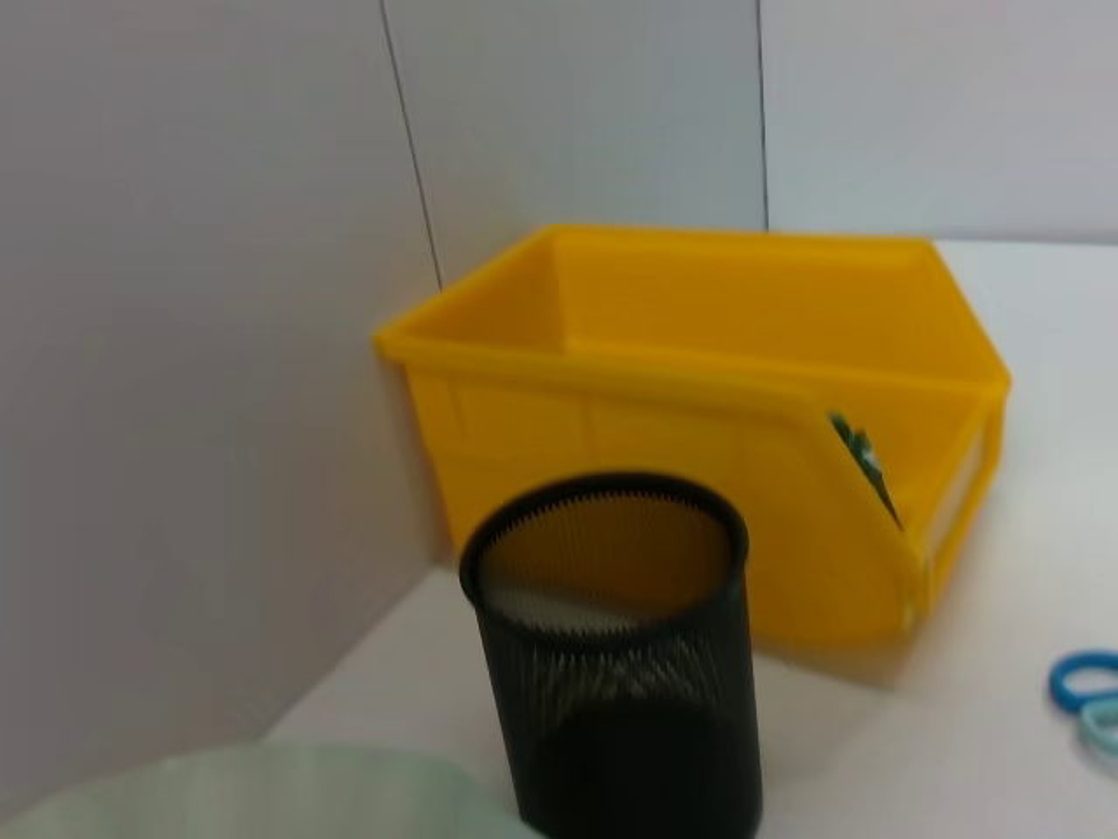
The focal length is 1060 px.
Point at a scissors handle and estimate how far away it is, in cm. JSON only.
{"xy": [1096, 659], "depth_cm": 37.2}
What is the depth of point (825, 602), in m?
0.378
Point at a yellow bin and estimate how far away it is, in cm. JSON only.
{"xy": [696, 357], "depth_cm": 50.3}
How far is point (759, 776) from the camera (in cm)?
33.1
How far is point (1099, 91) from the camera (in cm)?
67.5
